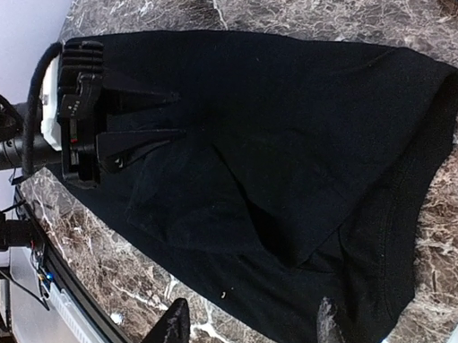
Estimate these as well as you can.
Does the gripper lie to the right of the black garment at pixel (283, 205) in the frame? Answer yes or no.
no

Hey, if I nudge the gripper 0.1 meters forward, are the fingertips going to end up short of the black garment at pixel (283, 205)? Answer yes or no.
yes

